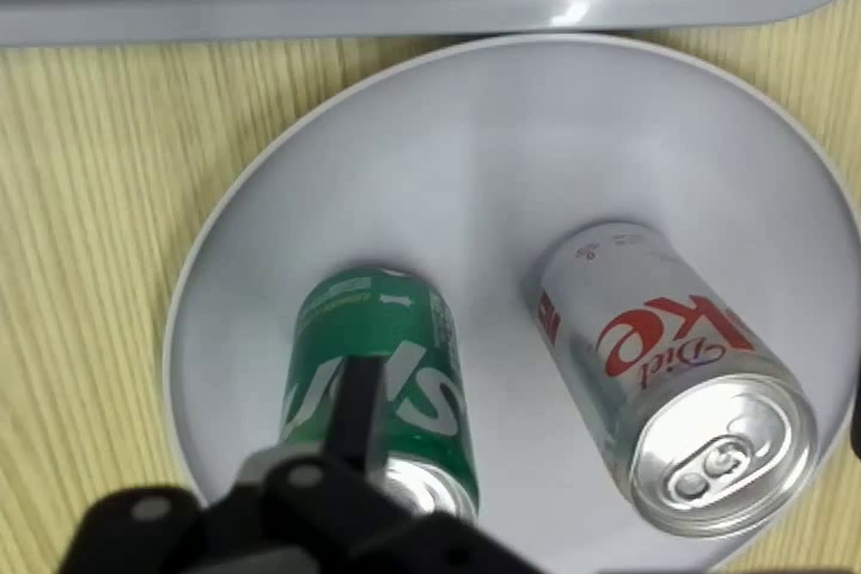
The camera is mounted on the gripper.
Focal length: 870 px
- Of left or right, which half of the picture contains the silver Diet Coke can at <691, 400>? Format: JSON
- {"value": "right"}
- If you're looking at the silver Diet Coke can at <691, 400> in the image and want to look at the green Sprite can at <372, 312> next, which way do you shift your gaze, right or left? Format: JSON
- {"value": "left"}
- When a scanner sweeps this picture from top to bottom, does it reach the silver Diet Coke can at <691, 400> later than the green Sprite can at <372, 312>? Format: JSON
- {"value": "yes"}
